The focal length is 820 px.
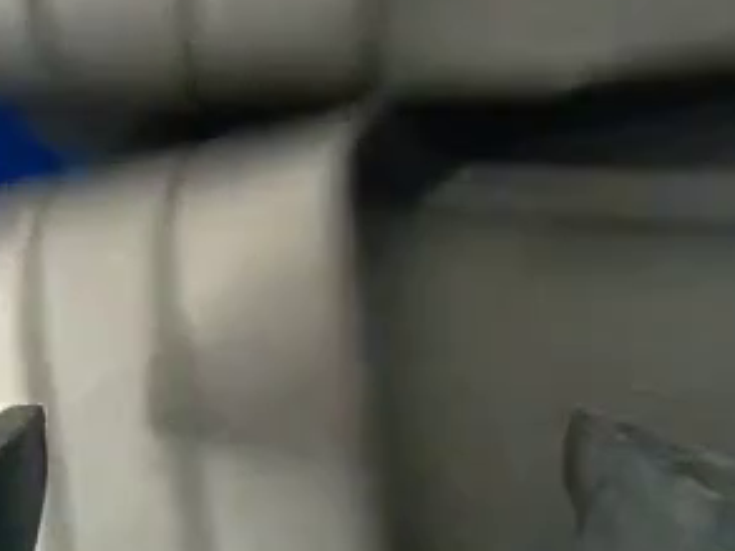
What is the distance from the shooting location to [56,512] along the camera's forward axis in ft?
0.456

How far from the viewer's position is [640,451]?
0.313 feet

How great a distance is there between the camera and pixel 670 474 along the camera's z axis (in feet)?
0.294

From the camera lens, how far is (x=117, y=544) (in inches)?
5.40

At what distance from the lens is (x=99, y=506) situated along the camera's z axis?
137mm

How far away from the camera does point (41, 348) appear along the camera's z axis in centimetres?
13.8

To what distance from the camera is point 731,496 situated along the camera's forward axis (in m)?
0.083

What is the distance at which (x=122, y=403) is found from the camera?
13.5 cm

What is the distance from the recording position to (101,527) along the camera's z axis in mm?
137
